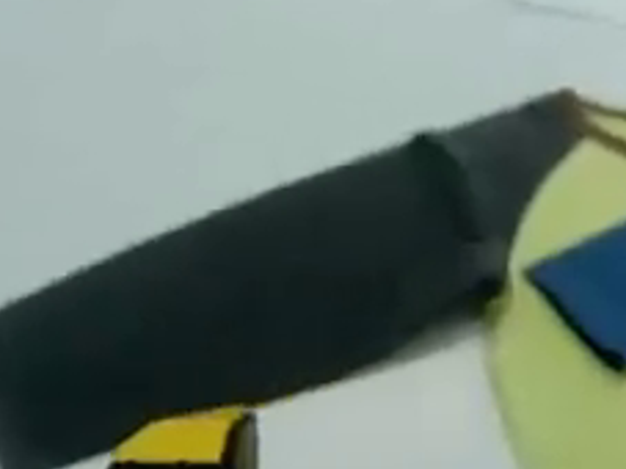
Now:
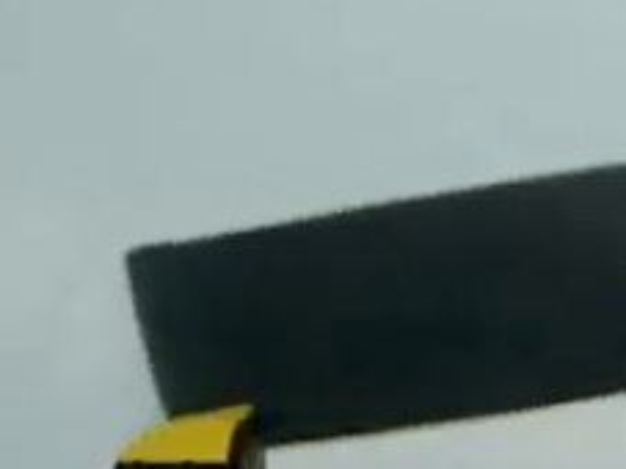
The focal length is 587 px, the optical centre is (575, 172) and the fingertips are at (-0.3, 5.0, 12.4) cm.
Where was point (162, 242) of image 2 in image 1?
out of view
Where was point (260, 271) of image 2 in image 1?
[49, 327]
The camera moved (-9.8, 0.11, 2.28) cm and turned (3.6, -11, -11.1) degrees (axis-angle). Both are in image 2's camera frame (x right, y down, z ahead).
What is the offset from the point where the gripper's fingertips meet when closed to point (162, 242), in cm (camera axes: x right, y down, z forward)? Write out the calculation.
Match in image 1: out of view, so can't triangulate
Depth by eye ≈ 19.1 cm
Right of the camera ≈ -16.5 cm
Down from the camera ≈ 2.8 cm
From the fingertips = (right, down, depth) − fingertips = (-16.5, 2.8, 19.1) − (-0.3, 5.0, 12.4) = (-16.2, -2.2, 6.7) cm
Between the fingers? no
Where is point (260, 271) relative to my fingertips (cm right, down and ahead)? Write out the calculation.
Match in image 1: (49, 327)
Lens distortion: too large to triangulate
Depth by eye ≈ 20.4 cm
Right of the camera ≈ -12.3 cm
Down from the camera ≈ 3.9 cm
From the fingertips = (right, down, depth) − fingertips = (-12.3, 3.9, 20.4) − (-0.3, 5.0, 12.4) = (-12.0, -1.1, 8.0) cm
Between the fingers? no
